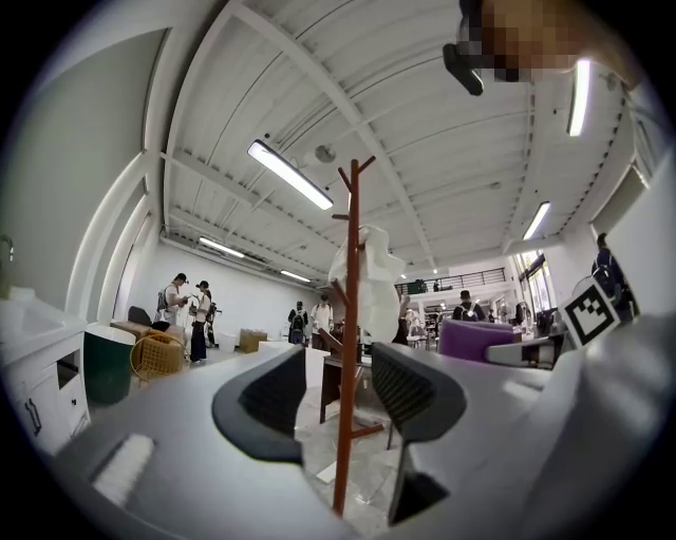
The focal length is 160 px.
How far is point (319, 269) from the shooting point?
204.84 inches

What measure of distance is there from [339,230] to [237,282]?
11.796 feet

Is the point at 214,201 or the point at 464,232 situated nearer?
the point at 214,201

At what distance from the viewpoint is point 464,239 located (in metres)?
2.975

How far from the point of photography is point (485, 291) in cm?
412.4

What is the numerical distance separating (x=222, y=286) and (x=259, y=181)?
352.1 cm

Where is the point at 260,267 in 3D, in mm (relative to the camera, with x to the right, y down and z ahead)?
(-2497, -30, 4616)

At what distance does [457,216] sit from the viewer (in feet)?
7.691

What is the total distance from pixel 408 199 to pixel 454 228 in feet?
4.629

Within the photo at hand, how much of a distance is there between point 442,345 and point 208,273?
207.22 inches

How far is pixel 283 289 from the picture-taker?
5.423m

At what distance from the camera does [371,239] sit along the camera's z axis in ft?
1.439

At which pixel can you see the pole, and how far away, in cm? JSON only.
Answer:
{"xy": [349, 316], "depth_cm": 36.9}

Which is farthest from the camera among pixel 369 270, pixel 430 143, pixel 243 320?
pixel 243 320

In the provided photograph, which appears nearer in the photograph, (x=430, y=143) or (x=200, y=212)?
(x=430, y=143)

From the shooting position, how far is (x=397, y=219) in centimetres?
265.1

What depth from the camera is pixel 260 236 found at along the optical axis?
3.427 m

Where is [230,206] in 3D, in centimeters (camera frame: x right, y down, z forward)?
(-201.3, -114.0, 245.9)
